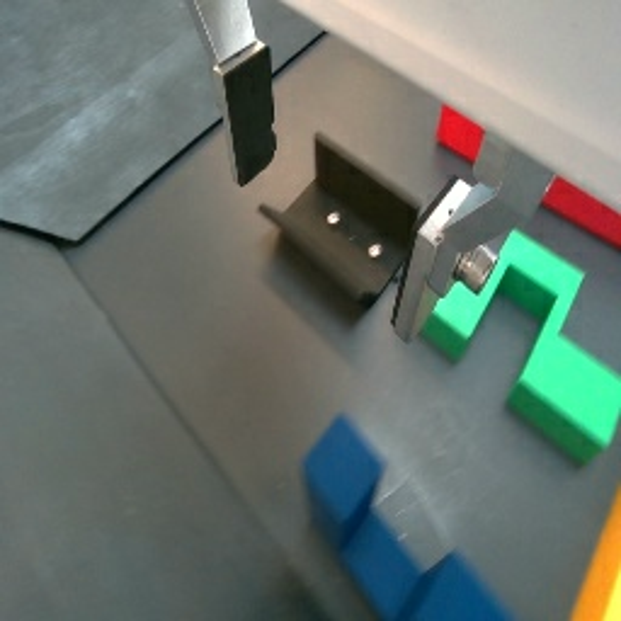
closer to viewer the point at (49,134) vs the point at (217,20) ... the point at (217,20)
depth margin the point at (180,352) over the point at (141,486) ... 9.5 cm
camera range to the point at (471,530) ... 26.2 cm
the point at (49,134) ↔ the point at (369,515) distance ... 40.9 cm
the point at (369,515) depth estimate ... 23.7 cm
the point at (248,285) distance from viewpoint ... 36.3 cm
